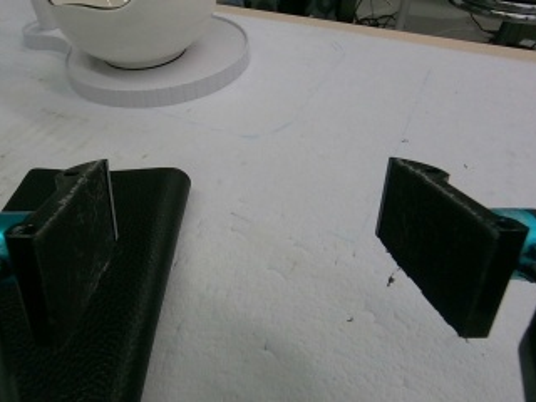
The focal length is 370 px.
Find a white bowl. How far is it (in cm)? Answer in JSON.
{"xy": [138, 32], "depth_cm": 26.2}
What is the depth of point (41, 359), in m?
0.13
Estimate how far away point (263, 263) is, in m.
0.18
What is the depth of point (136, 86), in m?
0.28
